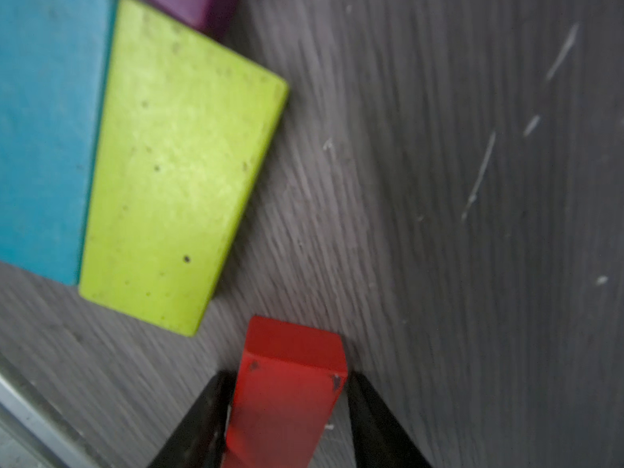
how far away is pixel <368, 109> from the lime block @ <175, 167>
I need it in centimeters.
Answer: About 4.3 cm.
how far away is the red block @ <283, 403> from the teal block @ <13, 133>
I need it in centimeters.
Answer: About 8.7 cm.
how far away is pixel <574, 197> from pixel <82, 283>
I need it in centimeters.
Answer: About 12.2 cm.
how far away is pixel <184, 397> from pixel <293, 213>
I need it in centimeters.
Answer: About 7.7 cm.
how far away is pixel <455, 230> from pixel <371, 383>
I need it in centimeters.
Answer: About 5.6 cm.
